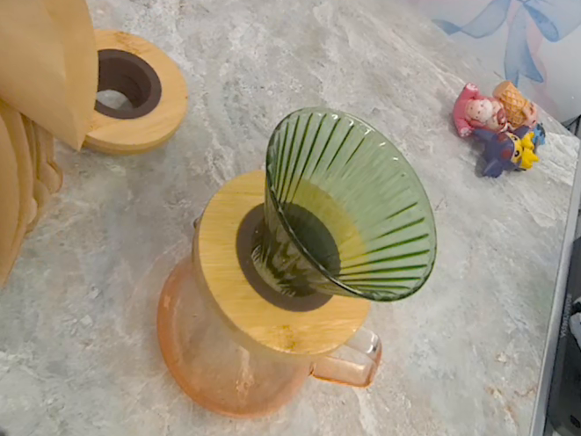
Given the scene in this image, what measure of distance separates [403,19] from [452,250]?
28.0 cm

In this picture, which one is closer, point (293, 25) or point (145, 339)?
point (145, 339)

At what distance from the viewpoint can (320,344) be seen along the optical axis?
1.002 ft

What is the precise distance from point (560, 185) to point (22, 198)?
1.718ft

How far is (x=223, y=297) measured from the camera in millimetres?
295

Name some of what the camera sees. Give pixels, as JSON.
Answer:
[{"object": "loose wooden ring", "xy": [136, 105]}, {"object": "orange glass carafe", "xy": [242, 364]}, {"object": "green ribbed glass dripper", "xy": [352, 208]}]

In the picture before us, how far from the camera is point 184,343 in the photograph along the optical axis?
38.2cm

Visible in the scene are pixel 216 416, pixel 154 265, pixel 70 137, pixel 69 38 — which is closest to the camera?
pixel 69 38

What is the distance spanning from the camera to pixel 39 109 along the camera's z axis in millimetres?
308

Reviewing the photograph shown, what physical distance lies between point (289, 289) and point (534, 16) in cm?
54.3

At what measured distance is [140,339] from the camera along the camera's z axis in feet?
1.230

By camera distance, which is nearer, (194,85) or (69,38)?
(69,38)

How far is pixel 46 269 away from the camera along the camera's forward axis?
37.1cm

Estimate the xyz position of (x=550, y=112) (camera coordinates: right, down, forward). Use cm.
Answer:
(33.9, -13.0, 75.0)

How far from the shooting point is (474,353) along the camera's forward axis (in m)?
0.475

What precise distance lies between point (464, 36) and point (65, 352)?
598 mm

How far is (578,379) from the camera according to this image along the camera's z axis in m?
0.498

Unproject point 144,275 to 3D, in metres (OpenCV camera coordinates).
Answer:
(-0.094, 0.032, 0.394)
